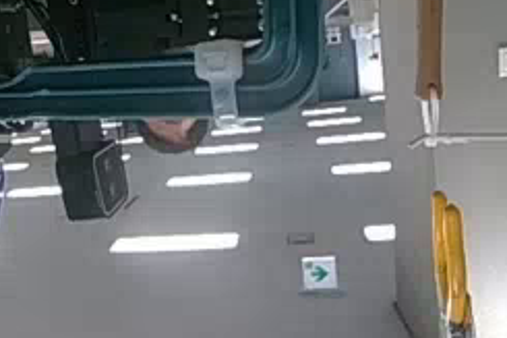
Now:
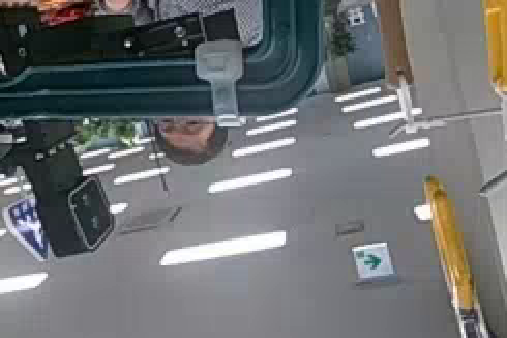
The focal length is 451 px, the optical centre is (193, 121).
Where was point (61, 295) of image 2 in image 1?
[3, 269]
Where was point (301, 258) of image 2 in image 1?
[251, 261]
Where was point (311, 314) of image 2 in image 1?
[253, 317]
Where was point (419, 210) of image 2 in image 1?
[368, 230]
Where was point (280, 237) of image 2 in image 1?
[232, 239]
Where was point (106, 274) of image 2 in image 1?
[53, 254]
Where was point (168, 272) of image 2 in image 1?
[118, 260]
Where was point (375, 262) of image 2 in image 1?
[321, 274]
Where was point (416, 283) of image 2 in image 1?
[358, 299]
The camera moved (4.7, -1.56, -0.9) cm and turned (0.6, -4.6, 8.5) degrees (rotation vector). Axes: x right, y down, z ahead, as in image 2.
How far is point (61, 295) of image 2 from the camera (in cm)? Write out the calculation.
Match in image 1: (3, 269)
Lens distortion: small
With the camera's turn undone = (3, 269) rotated by (-0.6, 4.6, -8.5) degrees = (67, 293)
Disparity in x = 67 - 61 = 6 px, too small to triangulate
Estimated depth ≈ 341.2 cm
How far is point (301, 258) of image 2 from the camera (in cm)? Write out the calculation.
Match in image 1: (251, 261)
Lens distortion: small
With the camera's turn undone = (251, 261) rotated by (-0.6, 4.6, -8.5) degrees = (309, 255)
Disparity in x = 309 - 301 = 8 px, too small to triangulate
Estimated depth ≈ 307.1 cm
